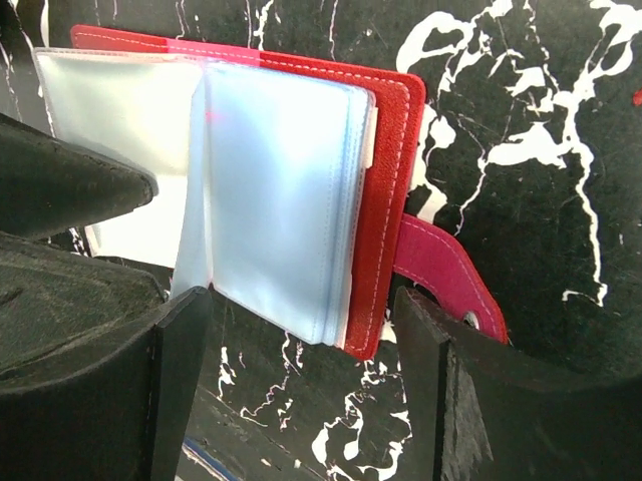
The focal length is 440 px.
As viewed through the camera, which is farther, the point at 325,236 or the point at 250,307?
the point at 250,307

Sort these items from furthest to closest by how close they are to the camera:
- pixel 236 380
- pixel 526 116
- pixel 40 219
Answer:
pixel 236 380 > pixel 40 219 > pixel 526 116

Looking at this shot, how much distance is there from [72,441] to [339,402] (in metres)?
0.14

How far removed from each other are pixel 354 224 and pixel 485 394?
0.08 m

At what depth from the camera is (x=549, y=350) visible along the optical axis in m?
0.13

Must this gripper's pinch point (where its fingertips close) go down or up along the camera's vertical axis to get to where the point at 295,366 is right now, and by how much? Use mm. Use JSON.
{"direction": "down", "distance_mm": 39}

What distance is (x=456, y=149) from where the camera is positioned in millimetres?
124

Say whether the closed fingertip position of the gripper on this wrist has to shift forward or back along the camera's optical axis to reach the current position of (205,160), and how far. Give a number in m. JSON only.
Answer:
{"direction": "forward", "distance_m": 0.019}

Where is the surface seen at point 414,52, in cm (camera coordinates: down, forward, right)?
(-5.2, 12.1, 2.6)

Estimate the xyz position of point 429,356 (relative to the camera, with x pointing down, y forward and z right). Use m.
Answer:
(0.028, 0.105, 0.026)

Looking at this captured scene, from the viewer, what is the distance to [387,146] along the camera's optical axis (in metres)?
0.13

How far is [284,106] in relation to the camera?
5.51 inches

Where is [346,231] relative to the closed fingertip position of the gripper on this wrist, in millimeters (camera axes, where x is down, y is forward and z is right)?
(-22, -4, 16)

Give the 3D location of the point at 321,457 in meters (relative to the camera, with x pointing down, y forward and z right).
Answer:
(0.109, 0.217, 0.000)

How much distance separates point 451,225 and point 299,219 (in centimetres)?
5.1

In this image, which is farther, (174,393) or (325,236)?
(325,236)

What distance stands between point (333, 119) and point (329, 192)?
0.076 ft

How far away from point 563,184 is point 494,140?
0.02 m

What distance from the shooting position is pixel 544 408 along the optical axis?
5.2 cm

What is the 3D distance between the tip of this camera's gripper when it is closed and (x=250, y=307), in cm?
4.3

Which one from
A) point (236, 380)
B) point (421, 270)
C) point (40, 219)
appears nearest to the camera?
point (421, 270)

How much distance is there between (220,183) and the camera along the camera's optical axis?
16.8cm

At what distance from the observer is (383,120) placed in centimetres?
13.0

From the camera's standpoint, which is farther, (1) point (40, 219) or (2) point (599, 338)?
(1) point (40, 219)

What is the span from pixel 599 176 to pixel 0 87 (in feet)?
1.01

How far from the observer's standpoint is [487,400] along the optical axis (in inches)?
2.76

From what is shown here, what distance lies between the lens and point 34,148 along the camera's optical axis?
0.16 metres
